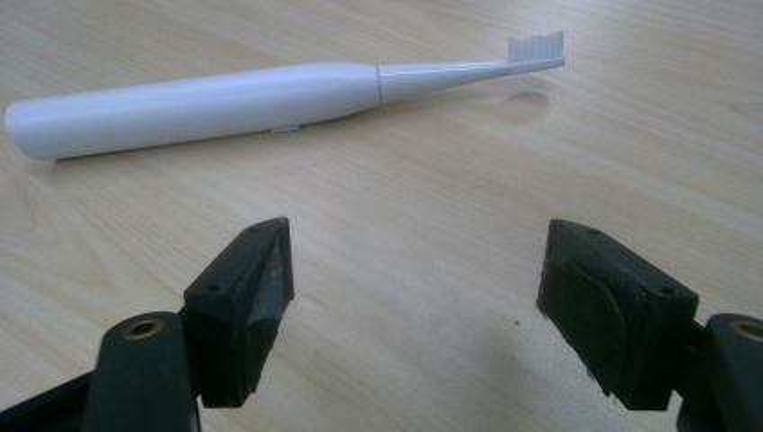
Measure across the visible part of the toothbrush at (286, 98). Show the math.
Real size: about 2.6 cm
Edges: (282, 66), (290, 129)
Size in pixels = sqrt((290 - 282)^2 + (129 - 66)^2) = 64 px
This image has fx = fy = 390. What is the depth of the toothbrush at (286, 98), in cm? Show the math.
Distance = focal length * real size / size in pixels = 390 * 2.6 / 64 = 15.8 cm
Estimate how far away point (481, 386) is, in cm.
12.0
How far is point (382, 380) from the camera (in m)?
0.122
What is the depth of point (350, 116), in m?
0.174
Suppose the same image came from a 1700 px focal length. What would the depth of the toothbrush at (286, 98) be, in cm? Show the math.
Distance = focal length * real size / size in pixels = 1700 * 2.6 / 64 = 69.1 cm
